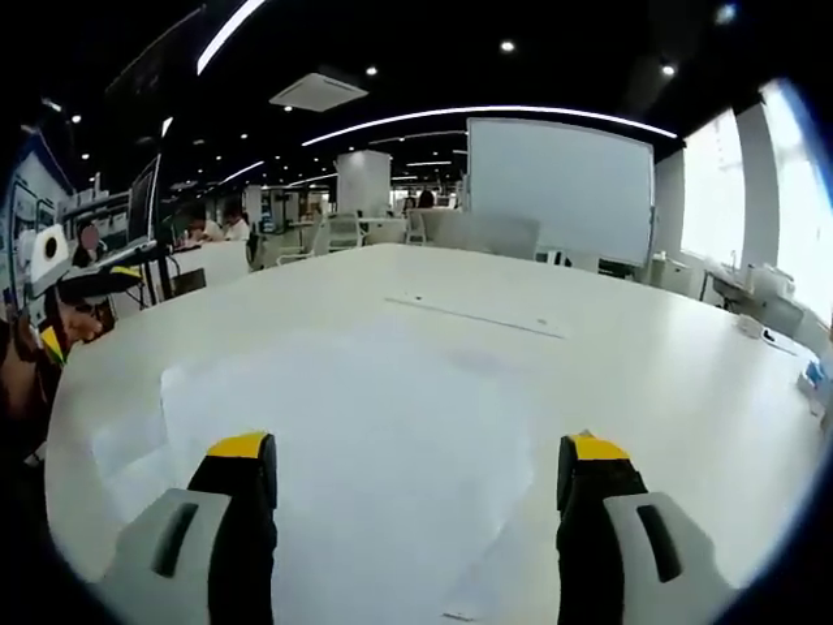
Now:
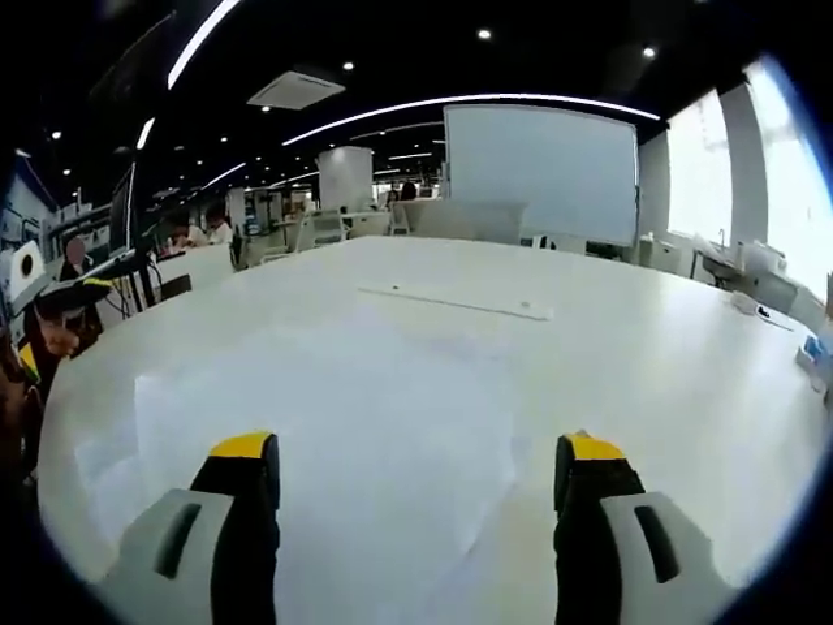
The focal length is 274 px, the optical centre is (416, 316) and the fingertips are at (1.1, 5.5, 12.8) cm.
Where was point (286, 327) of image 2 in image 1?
[302, 330]
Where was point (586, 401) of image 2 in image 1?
[596, 413]
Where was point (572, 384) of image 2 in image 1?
[583, 397]
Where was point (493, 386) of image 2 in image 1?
[512, 396]
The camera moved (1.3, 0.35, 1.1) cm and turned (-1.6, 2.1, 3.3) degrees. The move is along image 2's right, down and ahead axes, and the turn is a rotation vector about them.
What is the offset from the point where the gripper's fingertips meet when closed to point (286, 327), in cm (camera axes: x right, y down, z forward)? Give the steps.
Match in image 1: (302, 330)
Lens distortion: too large to triangulate
Estimated depth ≈ 31.1 cm
Right of the camera ≈ -16.0 cm
Down from the camera ≈ 1.3 cm
From the fingertips = (right, down, depth) − fingertips = (-16.0, 1.3, 31.1) − (1.1, 5.5, 12.8) = (-17.1, -4.2, 18.3) cm
Between the fingers? no
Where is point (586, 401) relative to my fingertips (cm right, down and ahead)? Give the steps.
Match in image 1: (596, 413)
Lens distortion: too large to triangulate
Estimated depth ≈ 17.6 cm
Right of the camera ≈ 13.1 cm
Down from the camera ≈ 6.6 cm
From the fingertips = (right, down, depth) − fingertips = (13.1, 6.6, 17.6) − (1.1, 5.5, 12.8) = (12.0, 1.1, 4.8) cm
Between the fingers? no
